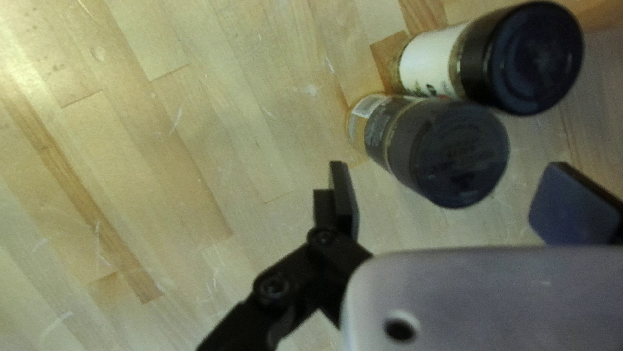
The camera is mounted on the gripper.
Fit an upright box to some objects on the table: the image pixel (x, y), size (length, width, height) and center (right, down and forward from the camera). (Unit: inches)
- spice jar: [453, 154]; [1.6, 1.6, 4.4]; [2.0, -0.9, 7.5] in

